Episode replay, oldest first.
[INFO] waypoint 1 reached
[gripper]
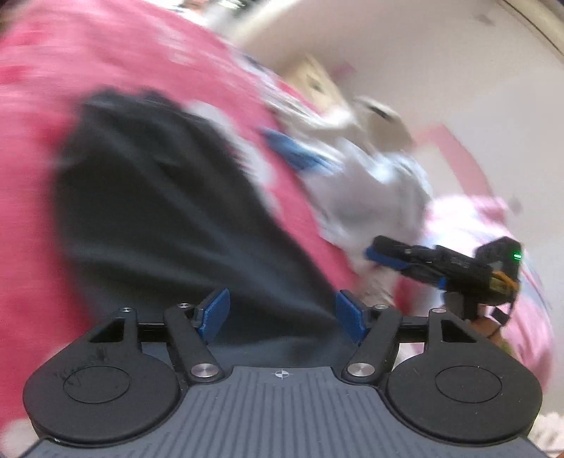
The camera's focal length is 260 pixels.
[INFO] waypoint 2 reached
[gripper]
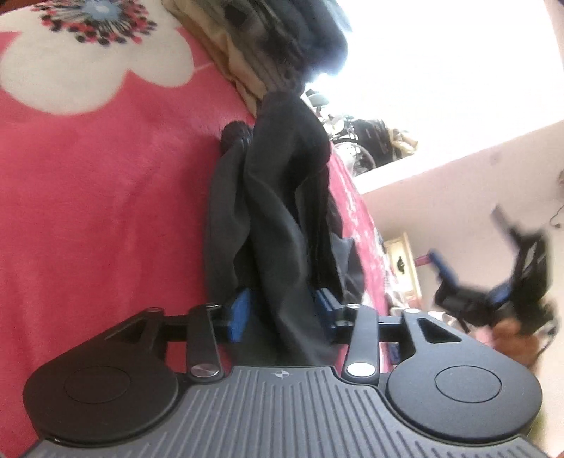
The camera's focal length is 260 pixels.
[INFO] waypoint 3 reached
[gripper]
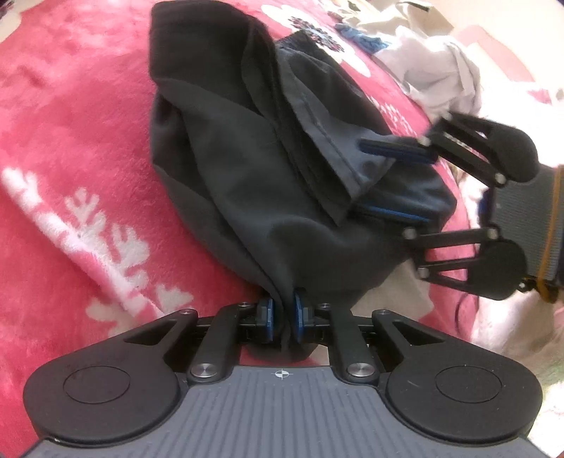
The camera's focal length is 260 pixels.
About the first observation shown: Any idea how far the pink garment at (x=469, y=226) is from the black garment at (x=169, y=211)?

Around 96.8 cm.

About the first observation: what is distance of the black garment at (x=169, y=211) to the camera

Somewhere near 23.7 cm.

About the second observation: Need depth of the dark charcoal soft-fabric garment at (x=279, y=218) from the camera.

13.4 cm.

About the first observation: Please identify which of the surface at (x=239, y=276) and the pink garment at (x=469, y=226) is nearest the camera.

The surface at (x=239, y=276).

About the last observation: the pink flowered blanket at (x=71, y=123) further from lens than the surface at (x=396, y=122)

no

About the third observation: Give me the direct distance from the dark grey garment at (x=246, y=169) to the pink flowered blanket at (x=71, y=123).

approx 11.8 cm

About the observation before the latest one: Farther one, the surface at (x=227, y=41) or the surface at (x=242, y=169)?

I think the surface at (x=227, y=41).

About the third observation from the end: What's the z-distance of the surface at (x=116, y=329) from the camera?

The depth is 7.7 cm.

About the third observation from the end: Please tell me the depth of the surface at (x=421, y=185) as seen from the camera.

Roughly 59.4 cm from the viewpoint.

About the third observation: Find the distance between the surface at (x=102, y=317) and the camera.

Its depth is about 10.0 cm.

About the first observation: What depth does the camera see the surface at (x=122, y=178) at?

Estimated at 20.6 cm.

